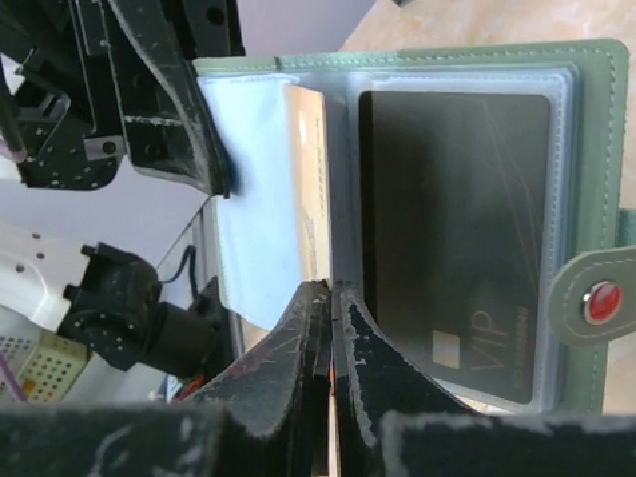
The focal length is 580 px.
What depth would a depth sensor at the camera report for point 579,124? Measure in centimetres. A rough figure will do. -> 13 centimeters
What depth would a depth sensor at the camera report for point 103,298? Measure in centimetres. A rough figure will do. -> 50 centimeters
What depth would a depth sensor at the camera report for point 390,173? Measure in centimetres. A rough figure will do. -> 16 centimeters
What depth would a depth sensor at the camera report for point 597,239? Measure in centimetres. A rough figure will do. -> 13 centimeters
What depth would a depth sensor at the camera report for point 201,310? Measure in centimetres. A rough figure will do. -> 63 centimeters
What depth would a depth sensor at the camera report for point 211,14? Measure in centimetres. A rough figure will do. -> 24 centimeters
